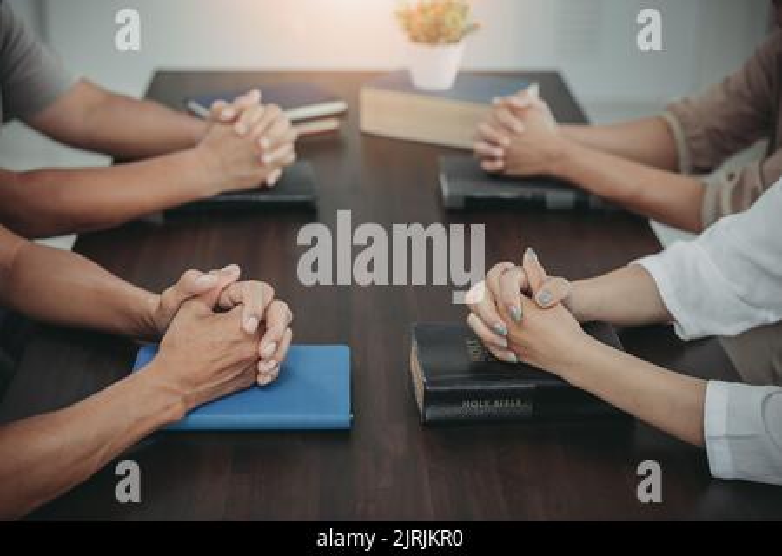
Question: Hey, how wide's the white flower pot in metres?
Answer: 0.07

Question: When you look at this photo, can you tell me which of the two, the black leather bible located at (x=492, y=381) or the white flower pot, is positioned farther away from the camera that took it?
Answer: white flower pot

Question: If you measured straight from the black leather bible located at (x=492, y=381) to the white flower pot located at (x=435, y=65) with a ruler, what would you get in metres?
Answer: 0.74

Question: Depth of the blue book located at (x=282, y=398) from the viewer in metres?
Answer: 1.62

